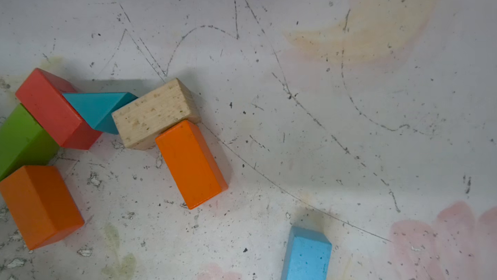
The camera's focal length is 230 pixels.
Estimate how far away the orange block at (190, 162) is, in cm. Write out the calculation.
Actual size ≈ 5.9 cm
Opposite edges: (173, 126), (209, 199)
Apparent size = √((209 - 173)² + (199 - 126)²) = 81 px
Distance = focal length × actual size / apparent size = 230 × 5.9 / 81 = 16.8 cm
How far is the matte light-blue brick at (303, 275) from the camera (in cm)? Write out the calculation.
Actual size ≈ 3.2 cm
Opposite edges: (282, 271), (325, 279)
Apparent size = √((325 - 282)² + (279 - 271)²) = 44 px
Distance = focal length × actual size / apparent size = 230 × 3.2 / 44 = 16.7 cm
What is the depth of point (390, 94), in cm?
19.6
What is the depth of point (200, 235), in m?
0.209
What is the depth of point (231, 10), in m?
0.208
